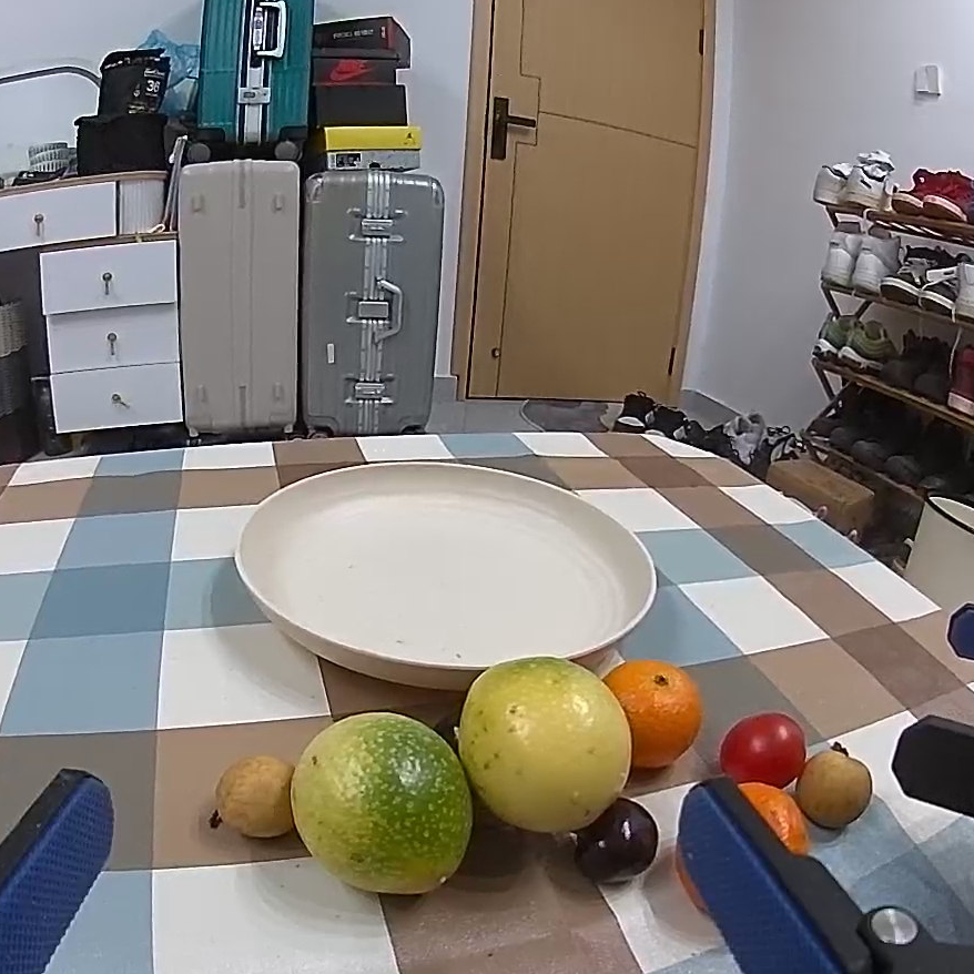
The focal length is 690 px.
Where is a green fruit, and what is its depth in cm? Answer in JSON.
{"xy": [382, 805], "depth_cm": 18.4}
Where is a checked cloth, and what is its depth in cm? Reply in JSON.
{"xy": [27, 606], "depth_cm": 32.8}
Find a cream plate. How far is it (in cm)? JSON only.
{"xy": [448, 561], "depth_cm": 38.2}
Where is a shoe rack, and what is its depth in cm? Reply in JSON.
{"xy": [936, 328], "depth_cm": 133.2}
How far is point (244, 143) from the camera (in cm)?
157.3
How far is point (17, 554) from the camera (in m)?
0.371
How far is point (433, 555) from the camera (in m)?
0.386
